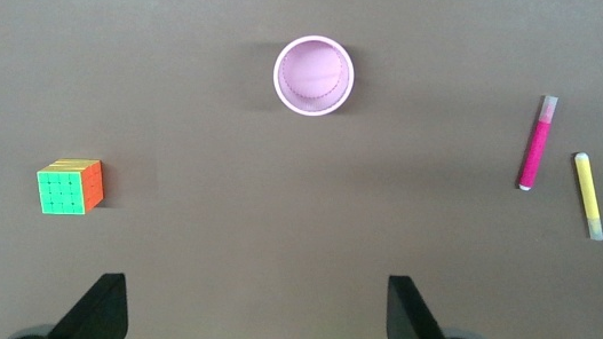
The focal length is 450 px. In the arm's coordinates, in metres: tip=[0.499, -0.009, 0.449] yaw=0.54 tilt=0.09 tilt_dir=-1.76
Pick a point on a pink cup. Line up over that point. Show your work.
Pink cup: at (314, 76)
Where the gripper would land: (298, 128)
Error right in the image ≈ 0.022 m
Error up in the image ≈ 0.072 m
Image right, in the arm's axes = (cos(yaw), sin(yaw)) = (cos(0.54), sin(0.54)) = (0.858, 0.514)
Image up, in the arm's axes = (-sin(yaw), cos(yaw)) = (-0.514, 0.858)
Move = error right × image right + error up × image up = 0.022 × (0.858, 0.514) + 0.072 × (-0.514, 0.858) = (-0.018, 0.073) m
New position = tip + move = (0.499, -0.009) + (-0.018, 0.073) = (0.481, 0.064) m
Distance to move = √((-0.018)² + 0.073²) = 0.075 m
Already lined up (within 0.02 m)? 0.075 ≥ 0.02, so no
